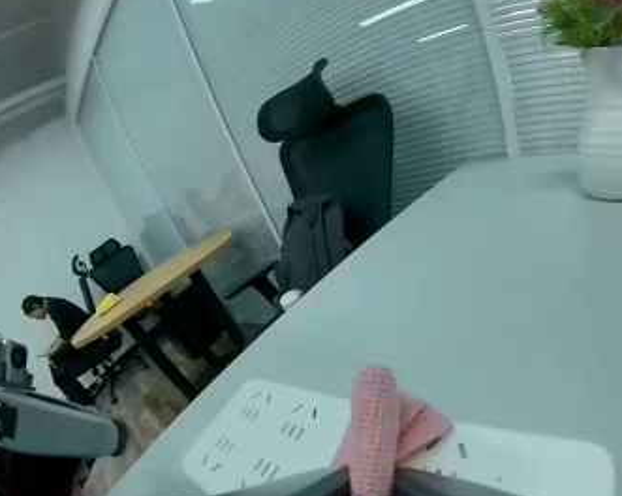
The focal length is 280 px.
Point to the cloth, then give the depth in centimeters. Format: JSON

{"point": [374, 455], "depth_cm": 7.1}

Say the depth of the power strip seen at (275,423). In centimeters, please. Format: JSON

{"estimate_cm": 15.0}

